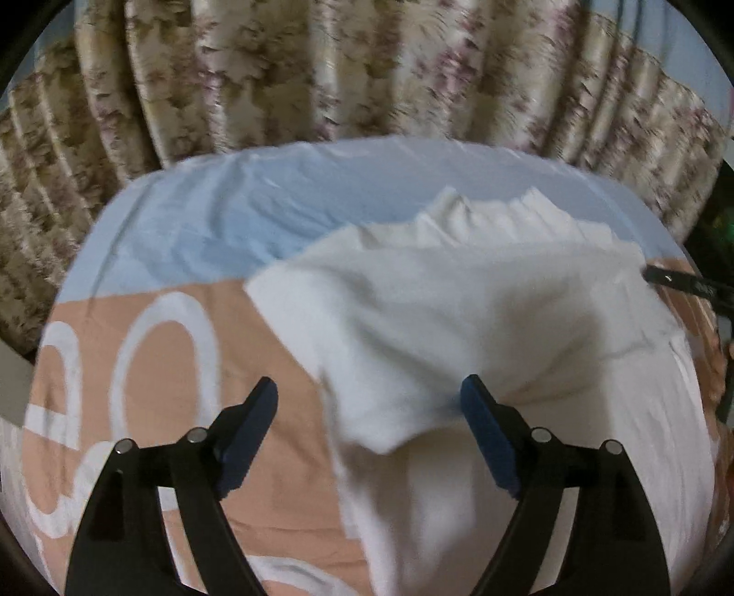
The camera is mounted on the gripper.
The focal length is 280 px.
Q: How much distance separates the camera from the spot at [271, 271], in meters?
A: Around 0.171 m.
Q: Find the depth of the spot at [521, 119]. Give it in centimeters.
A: Around 46.0 cm.
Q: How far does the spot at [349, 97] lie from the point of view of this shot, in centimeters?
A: Around 44.4 cm.
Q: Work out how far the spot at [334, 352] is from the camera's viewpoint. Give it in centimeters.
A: Around 13.9 cm.
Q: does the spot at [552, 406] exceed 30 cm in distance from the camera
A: Nope.
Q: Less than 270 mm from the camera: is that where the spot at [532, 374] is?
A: Yep.
